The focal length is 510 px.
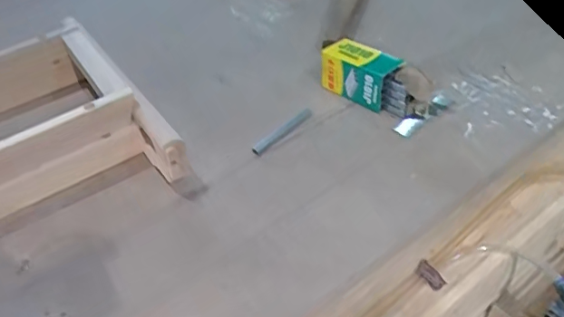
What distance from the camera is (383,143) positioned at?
687mm

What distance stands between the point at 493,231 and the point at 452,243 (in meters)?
0.072

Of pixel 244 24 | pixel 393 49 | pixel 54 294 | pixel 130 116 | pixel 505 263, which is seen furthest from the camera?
pixel 244 24

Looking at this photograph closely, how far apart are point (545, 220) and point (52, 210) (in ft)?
2.041

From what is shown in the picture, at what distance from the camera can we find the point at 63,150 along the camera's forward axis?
64.0 cm

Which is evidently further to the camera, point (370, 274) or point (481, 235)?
point (481, 235)

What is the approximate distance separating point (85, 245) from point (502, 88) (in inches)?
23.68

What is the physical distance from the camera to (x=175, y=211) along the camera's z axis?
61.7 centimetres

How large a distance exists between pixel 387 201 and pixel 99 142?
0.378 m

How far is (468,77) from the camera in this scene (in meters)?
0.770

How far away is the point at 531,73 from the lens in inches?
29.81

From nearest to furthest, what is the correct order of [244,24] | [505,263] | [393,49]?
[505,263] < [393,49] < [244,24]

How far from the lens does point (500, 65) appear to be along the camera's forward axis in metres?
0.787

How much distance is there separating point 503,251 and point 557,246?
14.0 centimetres

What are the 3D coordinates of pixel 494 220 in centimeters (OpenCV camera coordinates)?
(26.7, 7.8, 64.7)

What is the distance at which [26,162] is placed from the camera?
62.3 cm

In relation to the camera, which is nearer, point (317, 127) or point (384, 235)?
point (384, 235)

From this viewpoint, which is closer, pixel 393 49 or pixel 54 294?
pixel 54 294

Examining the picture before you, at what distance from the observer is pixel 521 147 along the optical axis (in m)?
0.646

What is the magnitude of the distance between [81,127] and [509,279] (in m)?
0.584

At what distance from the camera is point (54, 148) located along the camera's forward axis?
631 mm

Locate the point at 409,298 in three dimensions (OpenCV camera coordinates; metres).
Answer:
(0.144, 0.158, 0.580)

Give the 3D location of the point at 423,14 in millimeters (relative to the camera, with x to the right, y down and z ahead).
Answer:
(254, -257, 921)
